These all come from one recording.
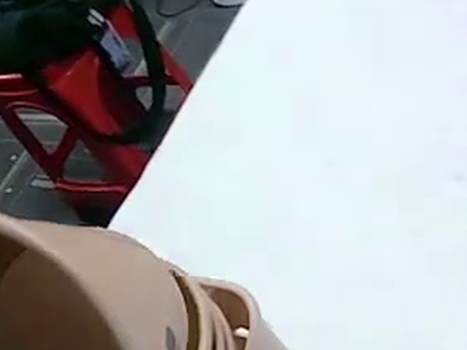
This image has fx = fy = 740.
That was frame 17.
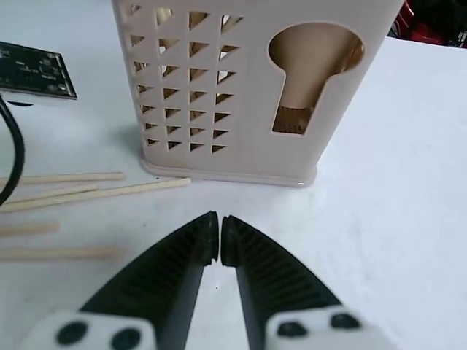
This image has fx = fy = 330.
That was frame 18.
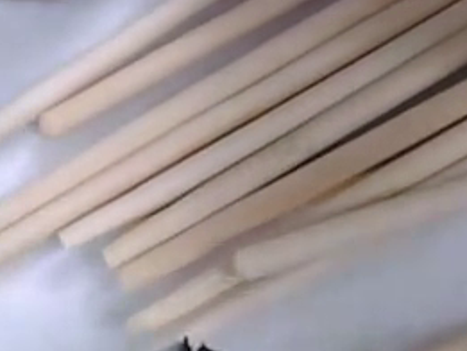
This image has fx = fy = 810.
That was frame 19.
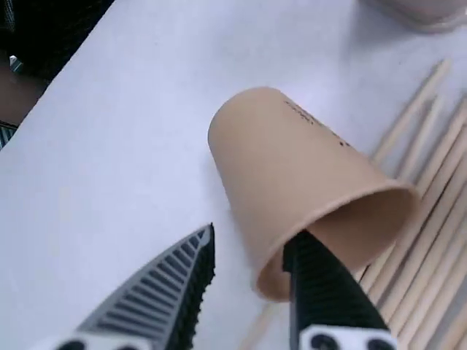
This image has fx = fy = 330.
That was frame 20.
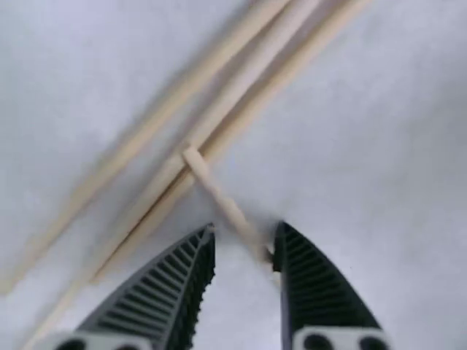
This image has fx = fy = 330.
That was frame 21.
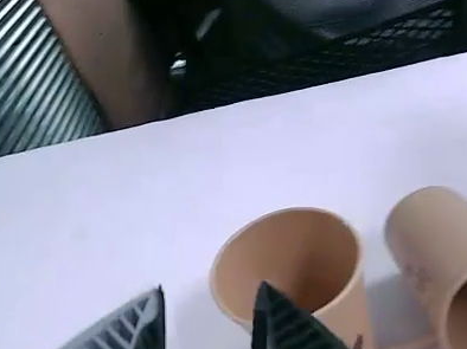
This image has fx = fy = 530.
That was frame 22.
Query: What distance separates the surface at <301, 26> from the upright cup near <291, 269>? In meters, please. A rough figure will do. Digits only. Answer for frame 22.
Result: 0.57
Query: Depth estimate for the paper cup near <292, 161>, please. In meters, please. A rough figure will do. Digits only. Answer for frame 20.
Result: 0.13
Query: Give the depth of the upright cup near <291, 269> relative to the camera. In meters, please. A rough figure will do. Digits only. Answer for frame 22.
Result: 0.30
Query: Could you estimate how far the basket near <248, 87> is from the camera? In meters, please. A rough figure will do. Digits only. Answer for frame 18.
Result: 0.19
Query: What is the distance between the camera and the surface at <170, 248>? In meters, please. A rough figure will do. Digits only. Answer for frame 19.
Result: 0.14
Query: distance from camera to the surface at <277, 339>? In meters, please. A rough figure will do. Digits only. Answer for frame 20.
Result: 0.18
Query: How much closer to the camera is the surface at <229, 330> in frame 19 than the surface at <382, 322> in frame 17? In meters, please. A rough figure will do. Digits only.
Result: 0.24
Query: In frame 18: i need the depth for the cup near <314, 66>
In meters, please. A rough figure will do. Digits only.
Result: 0.18
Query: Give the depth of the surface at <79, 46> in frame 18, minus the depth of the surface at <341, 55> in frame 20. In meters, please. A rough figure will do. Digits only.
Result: 0.15
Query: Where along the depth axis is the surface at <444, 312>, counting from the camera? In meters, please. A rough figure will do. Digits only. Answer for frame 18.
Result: 0.21
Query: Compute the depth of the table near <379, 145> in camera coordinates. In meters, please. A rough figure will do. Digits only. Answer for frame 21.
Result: 0.11
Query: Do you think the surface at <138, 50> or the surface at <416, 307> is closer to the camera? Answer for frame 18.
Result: surface at <138, 50>
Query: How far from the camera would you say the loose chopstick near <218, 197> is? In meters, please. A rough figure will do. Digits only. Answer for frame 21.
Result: 0.12
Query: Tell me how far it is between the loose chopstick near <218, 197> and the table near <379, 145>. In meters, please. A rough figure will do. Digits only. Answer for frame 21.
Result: 0.06
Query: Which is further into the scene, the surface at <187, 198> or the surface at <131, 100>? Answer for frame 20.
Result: surface at <131, 100>
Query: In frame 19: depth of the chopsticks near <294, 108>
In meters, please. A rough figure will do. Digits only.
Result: 0.14
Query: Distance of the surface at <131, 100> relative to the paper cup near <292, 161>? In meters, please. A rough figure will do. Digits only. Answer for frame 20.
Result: 0.19
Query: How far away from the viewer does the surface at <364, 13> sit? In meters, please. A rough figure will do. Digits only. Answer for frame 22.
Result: 0.77
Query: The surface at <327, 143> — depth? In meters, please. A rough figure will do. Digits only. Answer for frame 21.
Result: 0.11
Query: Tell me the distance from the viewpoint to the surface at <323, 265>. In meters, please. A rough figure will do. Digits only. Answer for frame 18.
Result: 0.22
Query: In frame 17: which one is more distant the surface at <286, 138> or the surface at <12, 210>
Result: surface at <12, 210>
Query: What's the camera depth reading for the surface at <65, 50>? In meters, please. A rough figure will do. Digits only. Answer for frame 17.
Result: 1.37
